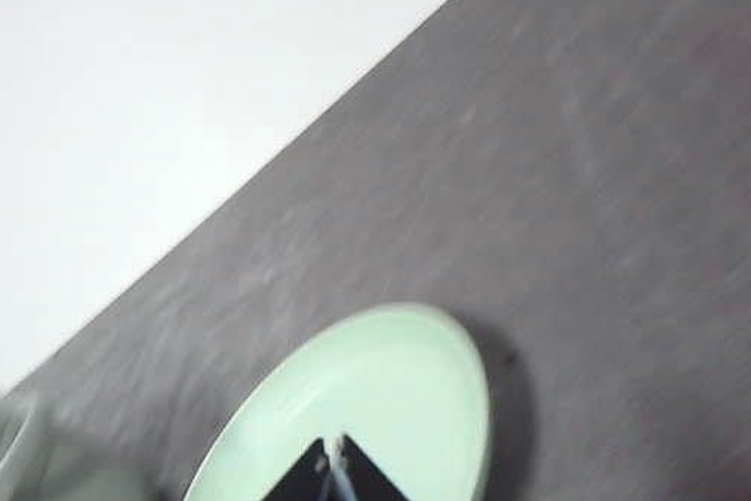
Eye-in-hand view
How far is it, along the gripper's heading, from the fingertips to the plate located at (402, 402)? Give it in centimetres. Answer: 18
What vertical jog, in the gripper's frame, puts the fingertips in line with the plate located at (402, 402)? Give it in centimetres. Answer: 8 down
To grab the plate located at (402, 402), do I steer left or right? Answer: right
